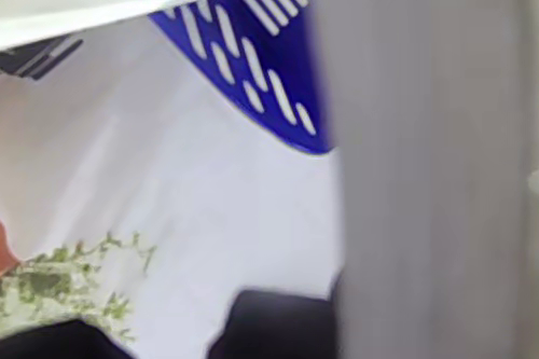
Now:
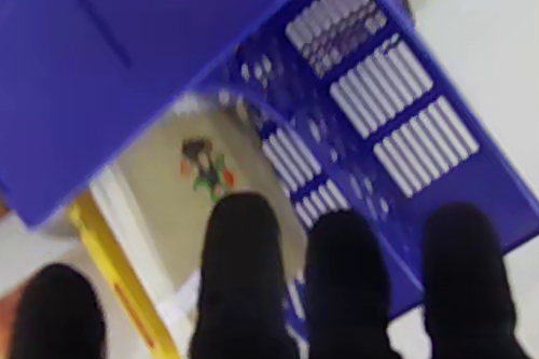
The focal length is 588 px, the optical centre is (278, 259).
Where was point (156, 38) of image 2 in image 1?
out of view
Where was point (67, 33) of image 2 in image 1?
out of view
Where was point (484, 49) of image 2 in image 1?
out of view
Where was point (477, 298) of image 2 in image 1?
on the gripper
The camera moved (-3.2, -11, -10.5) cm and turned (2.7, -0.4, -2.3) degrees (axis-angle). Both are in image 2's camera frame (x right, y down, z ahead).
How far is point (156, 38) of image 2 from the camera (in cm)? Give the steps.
Same point in image 1: out of view, so can't triangulate
Depth by eye ≈ 19.8 cm
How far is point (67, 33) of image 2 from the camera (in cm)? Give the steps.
Same point in image 1: out of view, so can't triangulate
Depth by eye ≈ 20.5 cm
